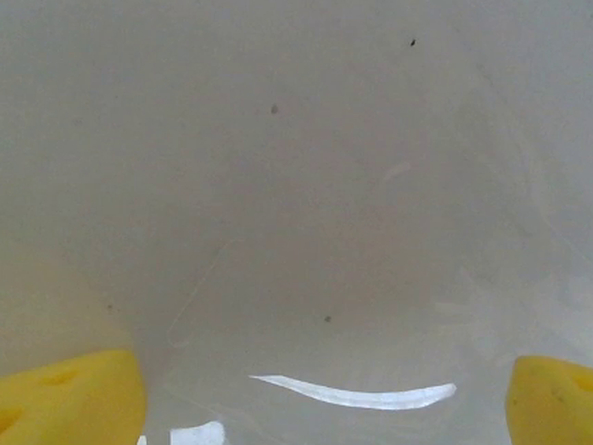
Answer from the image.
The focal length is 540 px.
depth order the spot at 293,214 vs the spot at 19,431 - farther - the spot at 293,214
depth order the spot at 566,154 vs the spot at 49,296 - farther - the spot at 566,154
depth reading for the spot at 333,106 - 3.6 inches
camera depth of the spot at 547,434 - 3.1 inches
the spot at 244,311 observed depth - 3.7 inches
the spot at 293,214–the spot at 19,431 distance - 2.0 inches
